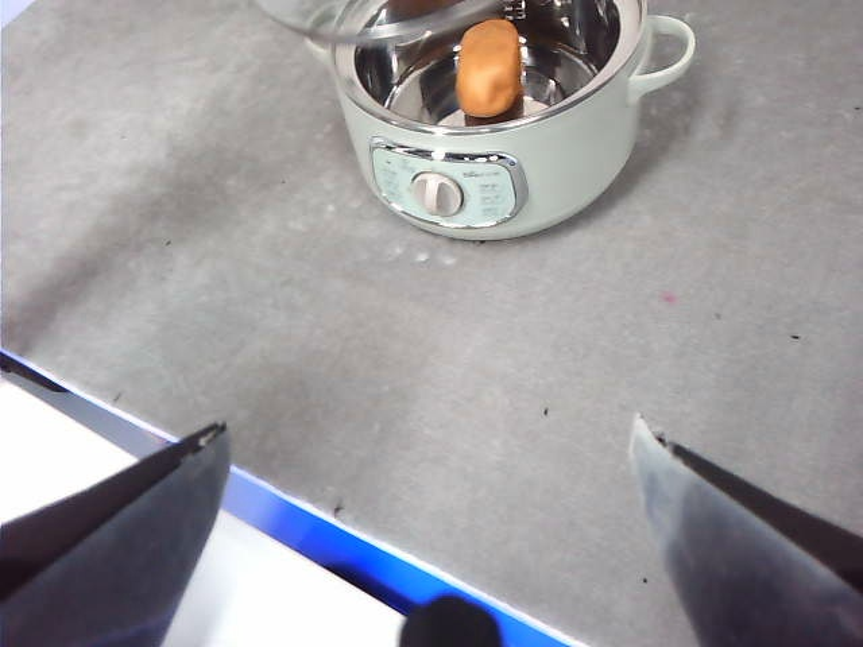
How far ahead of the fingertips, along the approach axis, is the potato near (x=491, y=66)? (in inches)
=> 16.0 inches
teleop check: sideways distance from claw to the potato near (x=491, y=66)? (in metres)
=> right: 0.040 metres
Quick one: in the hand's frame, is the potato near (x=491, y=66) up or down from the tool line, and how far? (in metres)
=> up: 0.086 metres
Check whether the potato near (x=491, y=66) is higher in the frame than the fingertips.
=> yes
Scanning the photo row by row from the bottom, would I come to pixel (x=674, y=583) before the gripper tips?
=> yes
